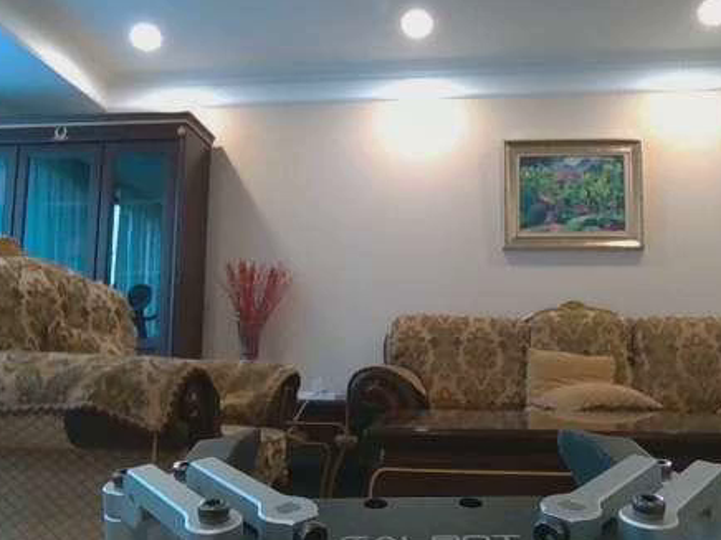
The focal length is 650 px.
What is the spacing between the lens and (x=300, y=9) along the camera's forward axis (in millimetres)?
3542

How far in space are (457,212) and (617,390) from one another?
151.9cm

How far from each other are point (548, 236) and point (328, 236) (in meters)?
1.308

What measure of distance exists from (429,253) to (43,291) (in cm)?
234.8

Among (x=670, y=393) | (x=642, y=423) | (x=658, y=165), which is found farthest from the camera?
(x=658, y=165)

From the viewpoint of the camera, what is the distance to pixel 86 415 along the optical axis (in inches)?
56.28

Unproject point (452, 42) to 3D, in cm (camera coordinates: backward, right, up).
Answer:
(-386.2, 54.1, 133.3)

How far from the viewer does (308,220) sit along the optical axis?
13.252 feet

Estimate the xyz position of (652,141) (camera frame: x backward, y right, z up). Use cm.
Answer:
(-384.6, 172.8, 76.1)

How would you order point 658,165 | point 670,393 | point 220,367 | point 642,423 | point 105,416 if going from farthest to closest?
point 658,165 > point 670,393 > point 220,367 > point 642,423 > point 105,416

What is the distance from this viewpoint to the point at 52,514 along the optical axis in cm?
157.5

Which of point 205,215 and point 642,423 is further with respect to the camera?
point 205,215

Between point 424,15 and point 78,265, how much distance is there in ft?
7.765

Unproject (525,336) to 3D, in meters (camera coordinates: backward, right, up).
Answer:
(-3.494, 0.889, -0.358)

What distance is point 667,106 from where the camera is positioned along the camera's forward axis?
3868mm

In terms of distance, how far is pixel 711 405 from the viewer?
3145 millimetres

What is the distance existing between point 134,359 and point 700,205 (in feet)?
11.127

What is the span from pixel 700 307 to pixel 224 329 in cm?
277.9

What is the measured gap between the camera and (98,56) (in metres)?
4.123

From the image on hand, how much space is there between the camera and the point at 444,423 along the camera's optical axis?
1.709 m

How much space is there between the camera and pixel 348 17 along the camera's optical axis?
3624mm

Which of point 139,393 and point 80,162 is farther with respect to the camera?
point 80,162
